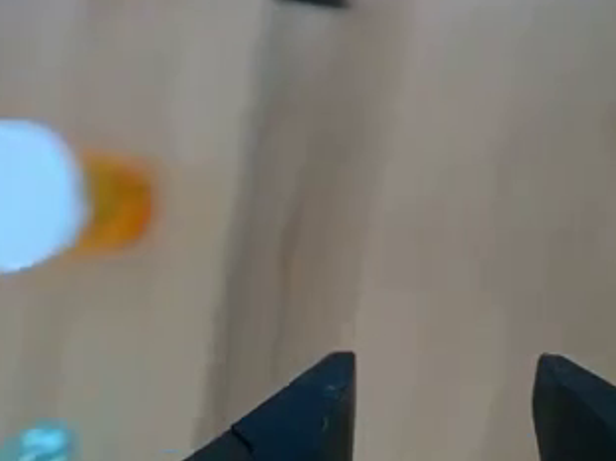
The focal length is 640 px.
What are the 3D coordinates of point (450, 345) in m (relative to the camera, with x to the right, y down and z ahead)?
(0.090, 0.072, 0.392)

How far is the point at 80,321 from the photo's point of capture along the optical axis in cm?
28.1

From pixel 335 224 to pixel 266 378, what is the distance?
10.9cm

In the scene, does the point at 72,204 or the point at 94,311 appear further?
the point at 94,311

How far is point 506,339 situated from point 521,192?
9.2 centimetres

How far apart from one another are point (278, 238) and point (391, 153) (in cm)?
8.9

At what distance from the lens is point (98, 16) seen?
281mm

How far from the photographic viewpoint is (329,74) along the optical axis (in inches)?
16.11

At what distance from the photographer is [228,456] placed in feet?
0.224

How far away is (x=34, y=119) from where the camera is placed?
0.940ft

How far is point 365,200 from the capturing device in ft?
1.327

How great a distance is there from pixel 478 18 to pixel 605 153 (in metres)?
0.112

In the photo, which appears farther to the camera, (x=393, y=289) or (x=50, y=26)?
(x=393, y=289)

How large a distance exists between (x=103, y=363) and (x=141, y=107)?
108mm

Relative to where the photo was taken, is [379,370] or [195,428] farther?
[379,370]

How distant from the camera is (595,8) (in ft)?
1.220

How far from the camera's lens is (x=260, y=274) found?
1.366 feet

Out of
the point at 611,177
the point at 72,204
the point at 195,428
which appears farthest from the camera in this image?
the point at 611,177

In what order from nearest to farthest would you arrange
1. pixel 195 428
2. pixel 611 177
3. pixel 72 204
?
pixel 72 204
pixel 195 428
pixel 611 177

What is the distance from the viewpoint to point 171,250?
274 millimetres

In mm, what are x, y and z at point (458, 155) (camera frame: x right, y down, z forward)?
(94, -46, 393)

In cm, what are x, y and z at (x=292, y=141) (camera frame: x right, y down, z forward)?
(-0.8, -5.6, 41.4)

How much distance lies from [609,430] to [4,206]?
0.202 m
